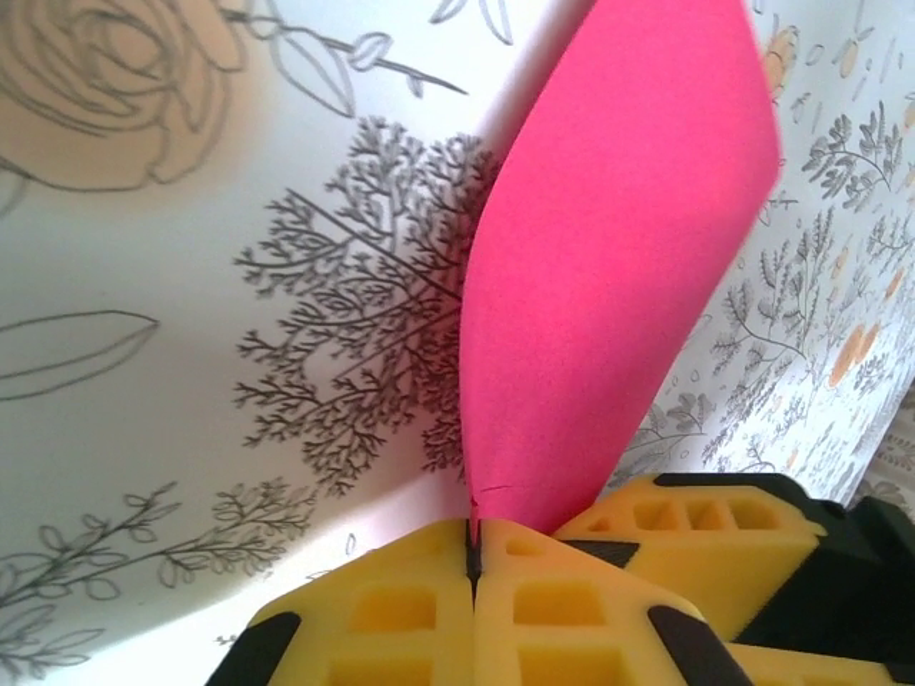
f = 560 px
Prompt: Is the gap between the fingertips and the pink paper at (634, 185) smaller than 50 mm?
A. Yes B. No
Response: B

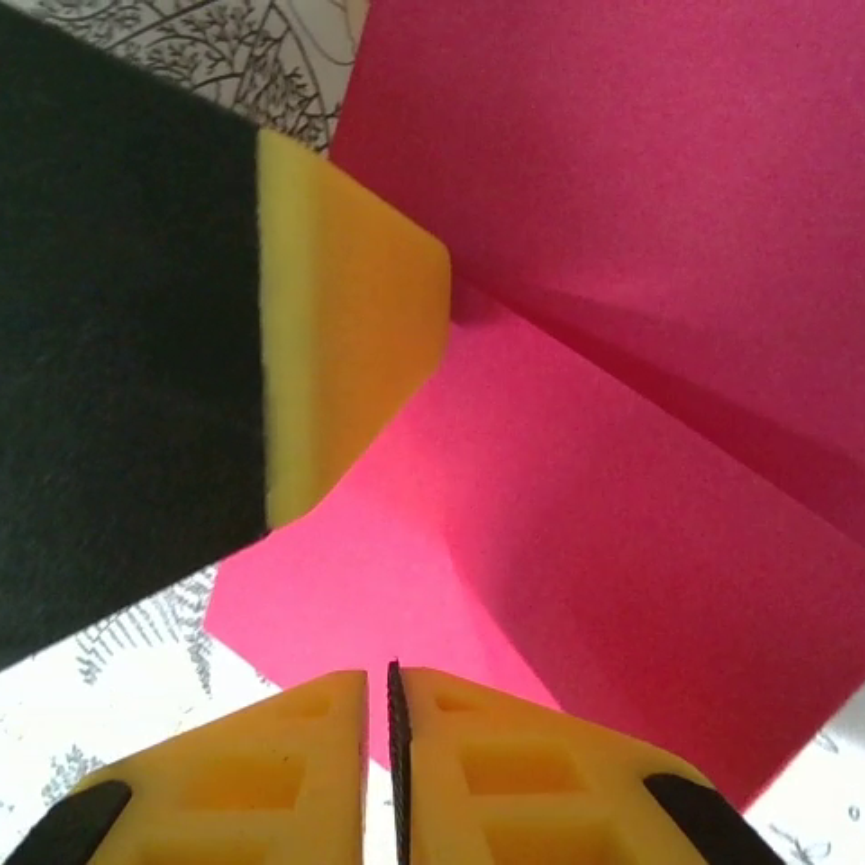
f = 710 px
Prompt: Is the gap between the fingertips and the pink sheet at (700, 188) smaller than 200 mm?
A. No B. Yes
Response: B

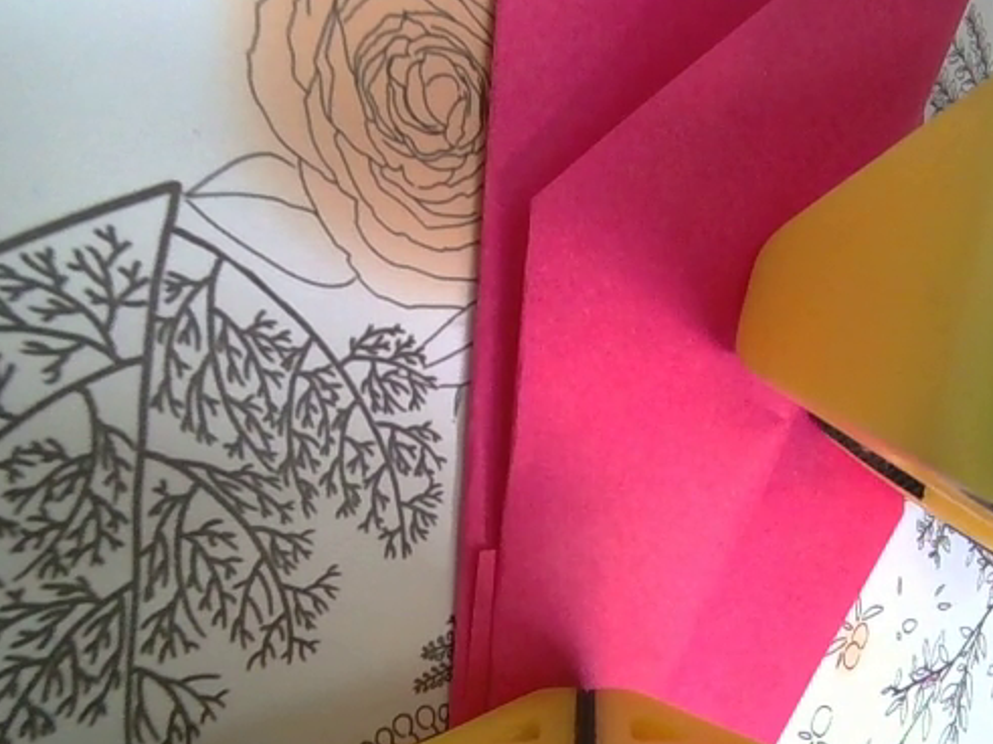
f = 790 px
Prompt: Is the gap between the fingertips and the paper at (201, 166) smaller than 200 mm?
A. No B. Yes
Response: B

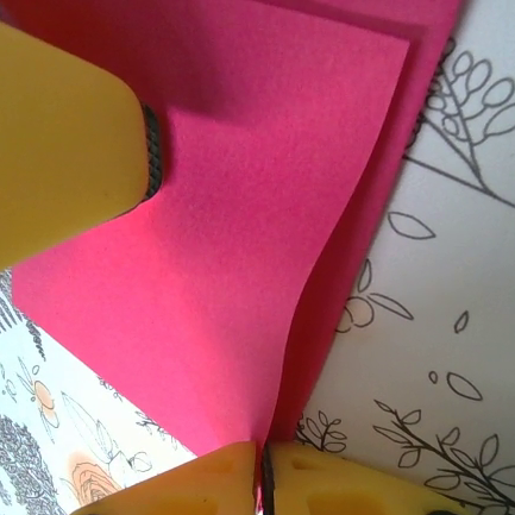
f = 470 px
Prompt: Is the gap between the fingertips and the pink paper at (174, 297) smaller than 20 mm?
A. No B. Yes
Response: A

